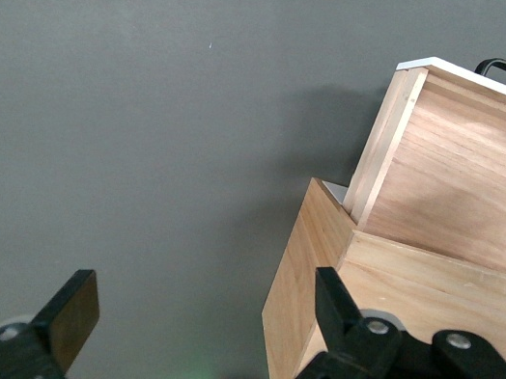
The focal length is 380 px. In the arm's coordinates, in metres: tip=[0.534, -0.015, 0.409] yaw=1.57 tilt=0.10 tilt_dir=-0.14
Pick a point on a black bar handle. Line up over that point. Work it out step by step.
Black bar handle: at (497, 63)
Spot straight below the gripper: (229, 140)
Gap right in the image ≈ 0.303 m
Gap up in the image ≈ 0.106 m
Image right, in the arm's axes = (cos(yaw), sin(yaw)) = (cos(1.57), sin(1.57)) = (0.001, 1.000)
Image up, in the arm's axes = (-sin(yaw), cos(yaw)) = (-1.000, 0.001)
Move = gap right · image right + gap up · image up = 0.303 · (0.001, 1.000) + 0.106 · (-1.000, 0.001) = (-0.106, 0.303) m
Target = tip + move = (0.534, -0.015) + (-0.106, 0.303) = (0.428, 0.288) m
Length of the move = √((-0.106)² + 0.303²) = 0.321 m
Already lined up (within 0.02 m)? 0.321 ≥ 0.02, so no
